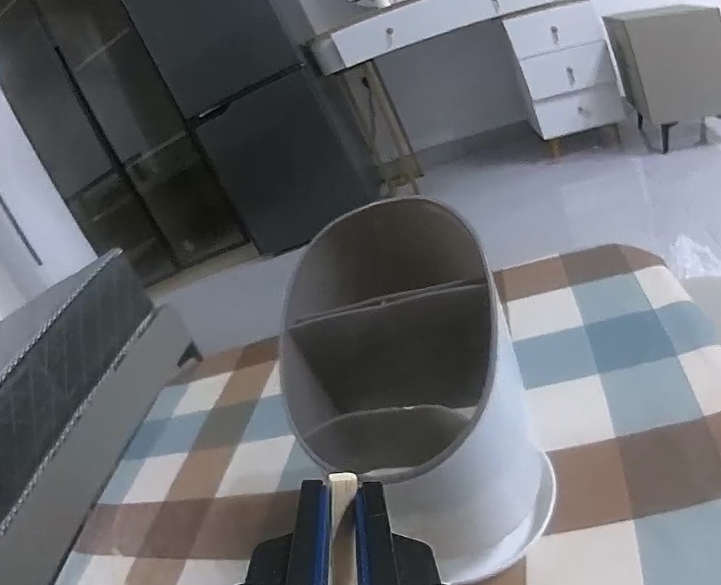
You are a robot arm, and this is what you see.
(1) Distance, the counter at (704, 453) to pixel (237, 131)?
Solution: about 1.78 metres
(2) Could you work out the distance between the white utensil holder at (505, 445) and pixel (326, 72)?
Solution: about 1.73 metres
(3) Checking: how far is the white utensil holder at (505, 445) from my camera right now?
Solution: about 0.21 metres
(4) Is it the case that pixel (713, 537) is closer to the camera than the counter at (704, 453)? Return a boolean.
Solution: true
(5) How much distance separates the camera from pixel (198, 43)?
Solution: about 1.59 metres
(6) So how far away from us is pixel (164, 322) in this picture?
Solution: about 1.22 metres
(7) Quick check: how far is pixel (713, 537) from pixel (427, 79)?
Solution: about 2.19 metres
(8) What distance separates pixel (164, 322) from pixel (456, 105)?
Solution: about 1.59 metres
